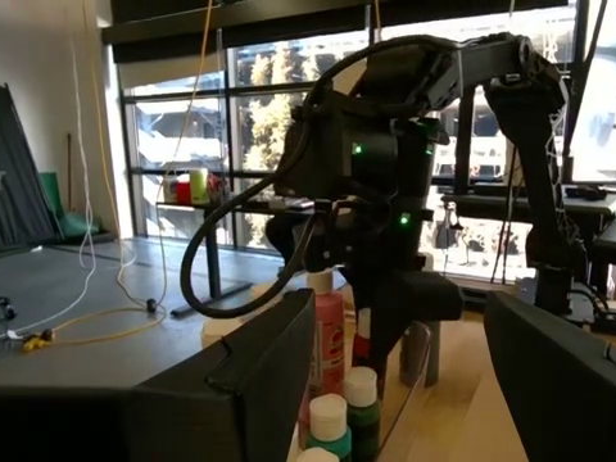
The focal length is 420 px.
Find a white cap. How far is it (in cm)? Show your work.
Position in the image: (329, 406)
Edges: (311, 417), (345, 417)
Size in pixels = 345 - 311 = 34 px
Physical size ≈ 2.5 cm
Distance = focal length × physical size / size in pixels = 420 × 2.5 / 34 = 30.9 cm
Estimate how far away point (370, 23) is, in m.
3.336
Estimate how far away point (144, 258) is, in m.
4.125
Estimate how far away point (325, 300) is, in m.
0.407
